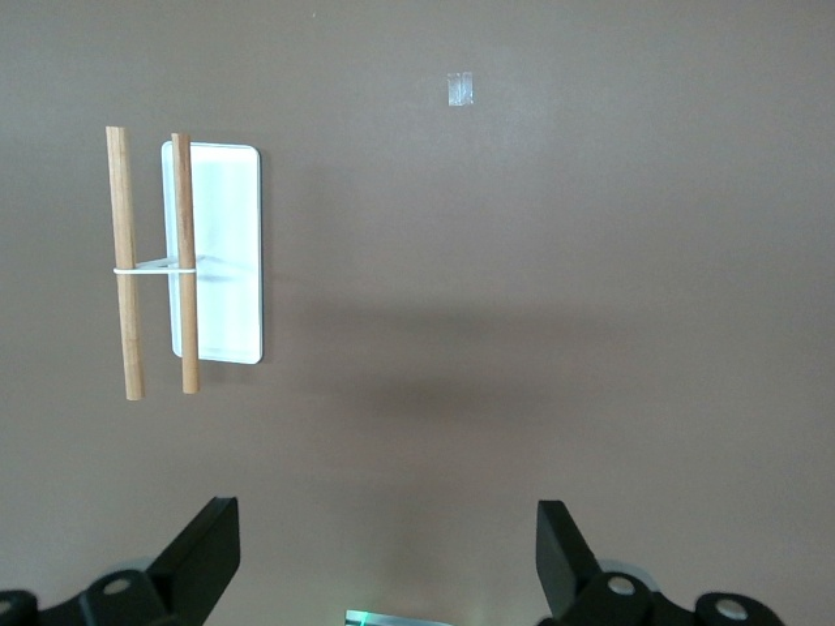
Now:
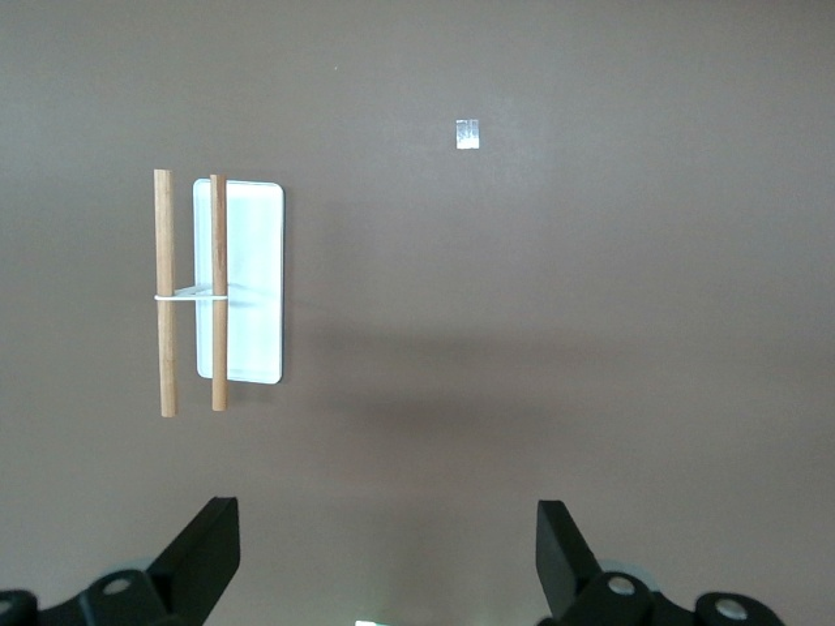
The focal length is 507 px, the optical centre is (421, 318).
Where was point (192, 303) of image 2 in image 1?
[163, 277]
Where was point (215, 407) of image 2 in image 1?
[186, 389]
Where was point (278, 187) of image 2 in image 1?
[253, 150]
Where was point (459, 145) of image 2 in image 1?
[451, 101]
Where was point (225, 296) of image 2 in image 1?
[192, 269]
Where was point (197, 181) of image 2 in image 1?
[165, 144]
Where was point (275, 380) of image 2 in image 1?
[256, 359]
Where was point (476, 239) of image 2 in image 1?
[470, 206]
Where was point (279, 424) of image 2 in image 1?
[261, 407]
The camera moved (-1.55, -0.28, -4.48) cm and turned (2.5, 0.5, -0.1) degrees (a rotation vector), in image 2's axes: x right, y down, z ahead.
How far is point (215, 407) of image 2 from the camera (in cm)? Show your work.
In image 1: (186, 389)
Lens distortion: small
Corrected for the turn = (186, 389) rotated by (-2.5, -0.5, 0.1) degrees = (179, 412)
Parallax in x = 179 - 215 = -36 px
Pixels from centre = 179 - 421 = -242 px
Depth = (focal length * move right - pixels from centre * move ahead) / parallax = (507 * (-1.55) - (-242) * (-4.48)) / (-36) = (-785.85 - 1084.16) / (-36) = -1870.01 / (-36) = 51.9 cm
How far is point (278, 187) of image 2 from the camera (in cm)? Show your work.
In image 1: (253, 150)
Lens distortion: small
Corrected for the turn = (253, 150) rotated by (-2.5, -0.5, 0.1) degrees = (251, 173)
Parallax in x = 251 - 278 = -27 px
Pixels from centre = 251 - 421 = -170 px
Depth = (focal length * move right - pixels from centre * move ahead) / parallax = (507 * (-1.55) - (-170) * (-4.48)) / (-27) = (-785.85 - 761.6) / (-27) = -1547.45 / (-27) = 57.3 cm
